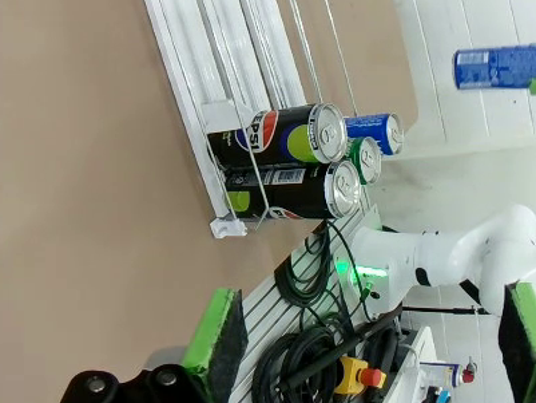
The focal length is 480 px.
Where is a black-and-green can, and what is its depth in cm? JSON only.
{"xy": [306, 133], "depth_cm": 41.9}
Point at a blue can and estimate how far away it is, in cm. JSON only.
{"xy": [513, 66], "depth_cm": 50.6}
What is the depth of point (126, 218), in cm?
41.4
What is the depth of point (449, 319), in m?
2.145
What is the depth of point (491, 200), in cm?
199.7
